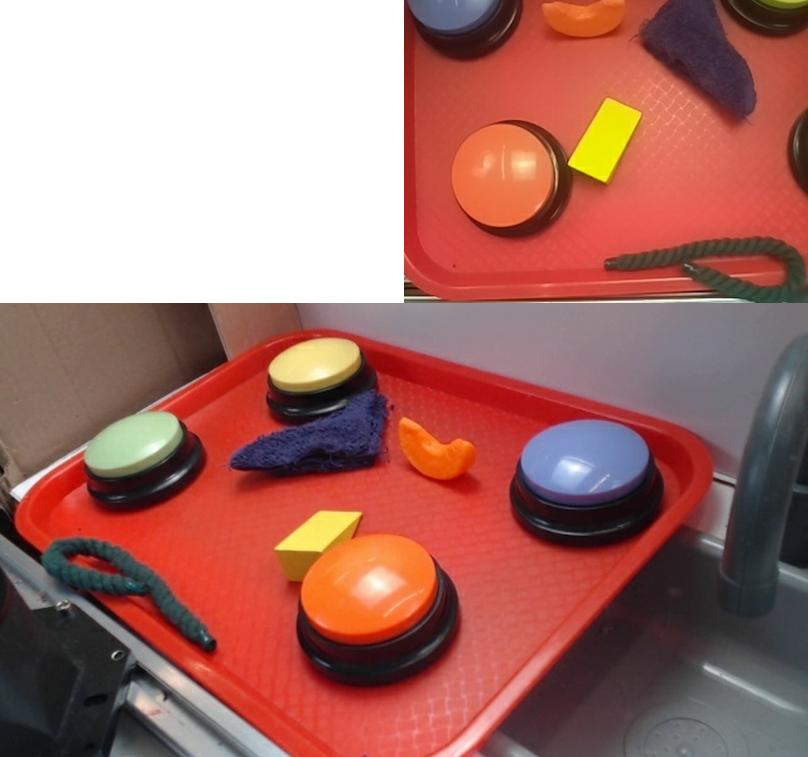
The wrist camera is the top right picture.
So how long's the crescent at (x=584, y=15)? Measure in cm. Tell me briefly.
Measured along its longest side, the crescent at (x=584, y=15) is about 5.7 cm.
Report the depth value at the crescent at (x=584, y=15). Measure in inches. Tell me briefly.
The crescent at (x=584, y=15) appears at a camera distance of 11.0 in.
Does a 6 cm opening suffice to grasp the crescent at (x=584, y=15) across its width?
yep
